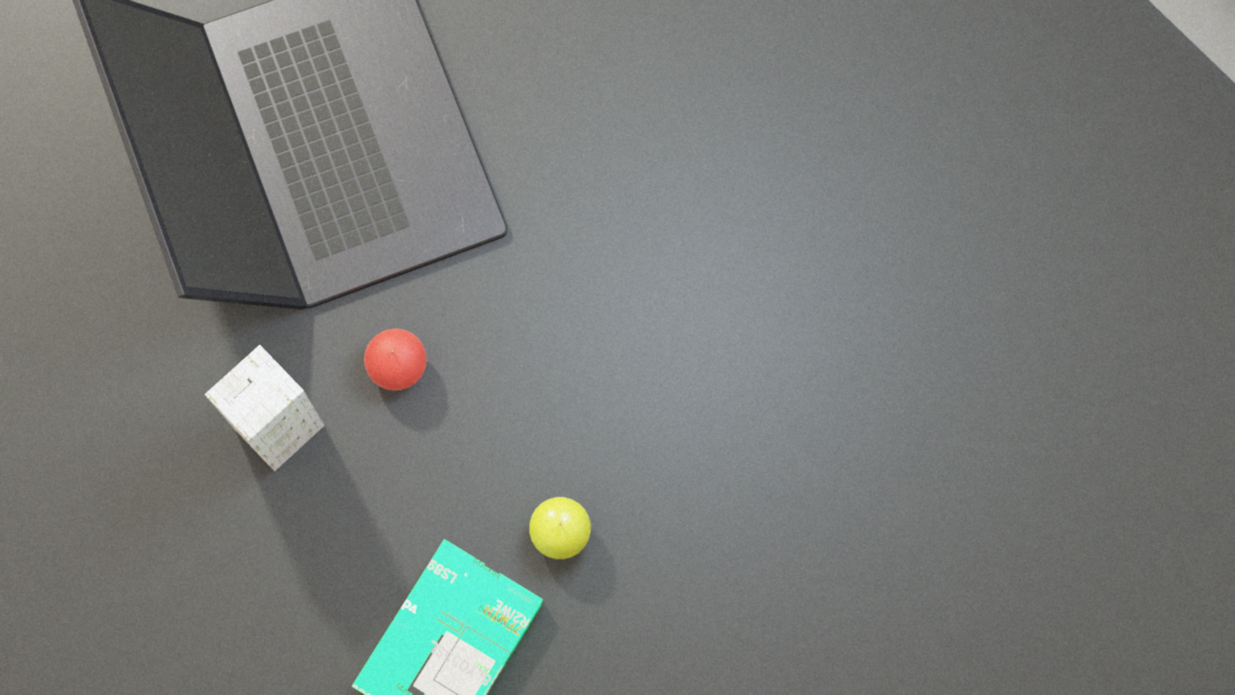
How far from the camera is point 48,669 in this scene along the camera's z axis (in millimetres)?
1949

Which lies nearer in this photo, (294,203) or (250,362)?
(250,362)

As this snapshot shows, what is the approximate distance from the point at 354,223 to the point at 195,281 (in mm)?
248

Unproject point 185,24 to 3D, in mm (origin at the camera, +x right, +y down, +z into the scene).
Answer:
(-484, -362, 2075)

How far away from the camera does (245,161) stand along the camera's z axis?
205.7cm

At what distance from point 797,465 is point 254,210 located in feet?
2.16

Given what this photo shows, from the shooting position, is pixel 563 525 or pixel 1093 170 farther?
pixel 1093 170

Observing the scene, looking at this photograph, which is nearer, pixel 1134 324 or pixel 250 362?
pixel 250 362

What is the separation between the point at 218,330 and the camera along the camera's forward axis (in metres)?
2.04

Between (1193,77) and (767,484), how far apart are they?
70.0cm

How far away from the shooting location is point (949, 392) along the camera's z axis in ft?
6.75

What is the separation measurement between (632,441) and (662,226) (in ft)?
0.82

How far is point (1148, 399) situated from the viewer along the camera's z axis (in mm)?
2064

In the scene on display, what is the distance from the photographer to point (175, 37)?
2042 mm

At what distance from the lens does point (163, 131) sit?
1.94 metres

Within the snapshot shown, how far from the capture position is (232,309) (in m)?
2.05

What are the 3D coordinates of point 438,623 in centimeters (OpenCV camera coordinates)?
(-18.8, 29.0, 194.9)
